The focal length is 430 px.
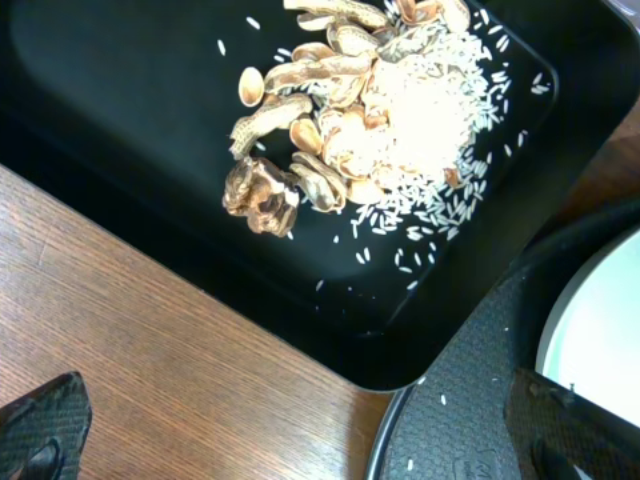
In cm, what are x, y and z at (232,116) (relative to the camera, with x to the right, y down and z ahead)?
(-4.2, -5.9, 20.5)

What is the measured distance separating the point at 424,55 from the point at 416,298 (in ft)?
0.39

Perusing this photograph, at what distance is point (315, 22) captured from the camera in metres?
0.20

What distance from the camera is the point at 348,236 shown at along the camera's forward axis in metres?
0.22

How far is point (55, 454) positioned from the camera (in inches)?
3.16

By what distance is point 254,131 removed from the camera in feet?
0.67

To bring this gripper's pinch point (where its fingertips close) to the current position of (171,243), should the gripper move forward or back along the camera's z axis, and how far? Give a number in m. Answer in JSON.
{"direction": "forward", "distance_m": 0.103}

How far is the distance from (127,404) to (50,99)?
0.526 feet

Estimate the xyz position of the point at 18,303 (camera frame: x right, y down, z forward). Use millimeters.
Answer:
(-155, 32, 213)

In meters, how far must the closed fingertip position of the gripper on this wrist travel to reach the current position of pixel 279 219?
0.11

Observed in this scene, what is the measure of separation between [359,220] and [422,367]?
7.6 centimetres

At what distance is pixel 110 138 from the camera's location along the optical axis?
20.1 centimetres

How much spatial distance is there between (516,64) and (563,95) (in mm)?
27

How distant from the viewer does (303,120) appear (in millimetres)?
204

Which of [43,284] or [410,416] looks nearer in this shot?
[43,284]

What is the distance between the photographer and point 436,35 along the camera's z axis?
0.665 ft

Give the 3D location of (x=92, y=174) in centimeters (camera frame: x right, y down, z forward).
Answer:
(-10.8, -3.2, 20.1)

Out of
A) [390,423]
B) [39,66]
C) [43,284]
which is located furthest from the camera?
[390,423]

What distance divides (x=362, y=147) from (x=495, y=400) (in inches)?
6.37

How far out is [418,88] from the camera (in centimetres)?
20.2

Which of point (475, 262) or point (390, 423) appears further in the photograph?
point (390, 423)

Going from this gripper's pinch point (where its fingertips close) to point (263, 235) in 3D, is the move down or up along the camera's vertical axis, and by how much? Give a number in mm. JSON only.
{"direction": "up", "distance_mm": 36}

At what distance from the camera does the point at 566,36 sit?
0.20m

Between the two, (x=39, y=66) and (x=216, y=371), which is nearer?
(x=39, y=66)

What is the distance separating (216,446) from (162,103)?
18.5cm

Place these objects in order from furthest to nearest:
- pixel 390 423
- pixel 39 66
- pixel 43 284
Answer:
pixel 390 423, pixel 43 284, pixel 39 66

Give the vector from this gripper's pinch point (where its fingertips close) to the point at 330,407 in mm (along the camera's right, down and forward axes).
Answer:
(11, 60, 147)
